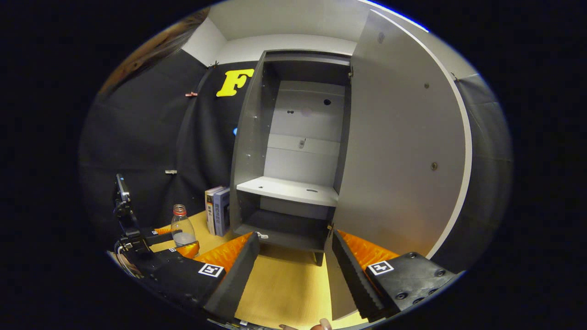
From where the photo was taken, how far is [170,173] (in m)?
0.802

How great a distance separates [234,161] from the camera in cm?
44.1

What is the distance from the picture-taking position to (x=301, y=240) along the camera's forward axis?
51.1 cm

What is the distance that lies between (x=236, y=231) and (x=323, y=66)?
0.840 meters

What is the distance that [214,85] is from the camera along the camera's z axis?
894mm

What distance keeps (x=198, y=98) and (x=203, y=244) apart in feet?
3.838

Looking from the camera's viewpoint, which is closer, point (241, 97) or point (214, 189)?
point (214, 189)

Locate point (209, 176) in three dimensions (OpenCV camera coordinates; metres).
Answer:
(-0.602, 0.066, 0.922)

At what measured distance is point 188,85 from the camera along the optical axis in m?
0.801

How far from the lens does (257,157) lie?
0.598m

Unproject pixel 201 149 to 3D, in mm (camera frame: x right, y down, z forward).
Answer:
(-681, -156, 911)

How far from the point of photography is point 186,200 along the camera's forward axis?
2.981 ft

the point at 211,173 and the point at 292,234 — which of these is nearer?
the point at 292,234

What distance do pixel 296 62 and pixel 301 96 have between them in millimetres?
230

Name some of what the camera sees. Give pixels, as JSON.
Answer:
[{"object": "open cabinet door", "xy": [399, 160]}]

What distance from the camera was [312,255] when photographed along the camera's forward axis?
21.49 inches

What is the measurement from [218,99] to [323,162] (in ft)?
3.071

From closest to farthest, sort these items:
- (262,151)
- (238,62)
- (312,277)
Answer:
(312,277) → (262,151) → (238,62)
